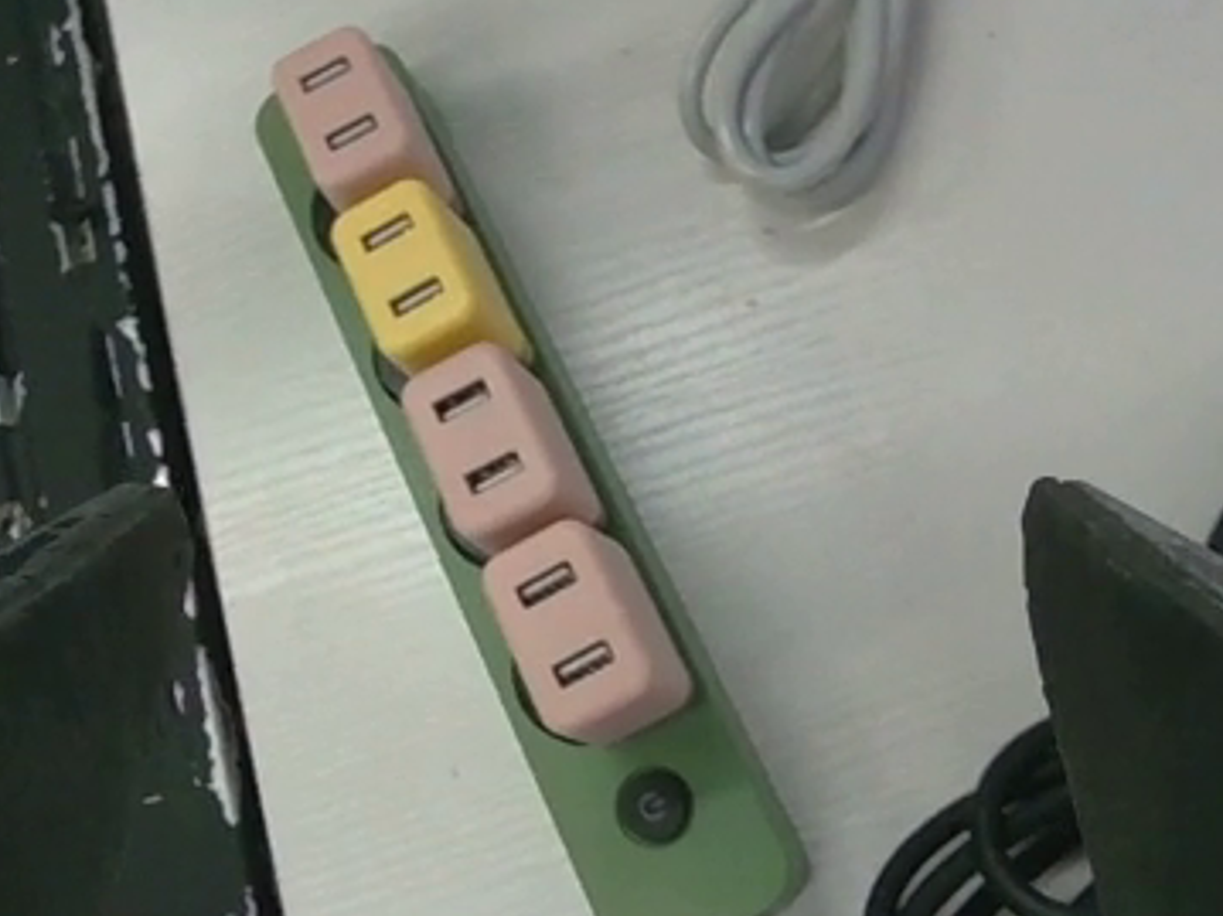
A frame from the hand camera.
Pushing a blind up over this picture from the bottom, which disappears first: the pink USB plug near column 342, row 93 or the yellow plug near column 430, row 297?
The yellow plug.
Relative to the pink USB plug near column 342, row 93, is steering to the left a move toward or away from it?
Toward.
